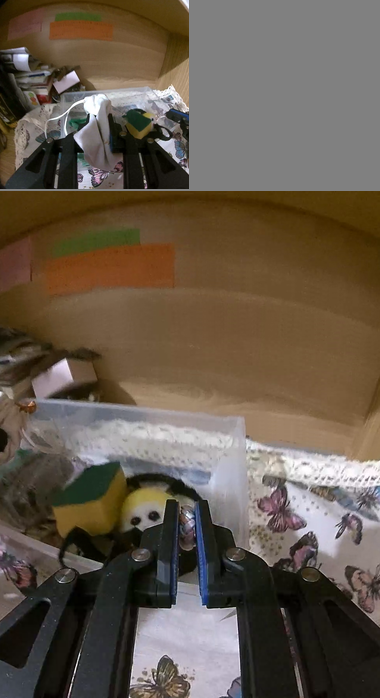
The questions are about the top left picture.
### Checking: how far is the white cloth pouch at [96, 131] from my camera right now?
The depth is 3.5 in.

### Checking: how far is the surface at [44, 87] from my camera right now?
The depth is 7.7 in.

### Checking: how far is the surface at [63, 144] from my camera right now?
The depth is 2.8 in.

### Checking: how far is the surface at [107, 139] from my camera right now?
The depth is 3.4 in.

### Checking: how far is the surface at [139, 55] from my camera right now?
The depth is 12.3 in.

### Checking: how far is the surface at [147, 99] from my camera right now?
The depth is 10.3 in.

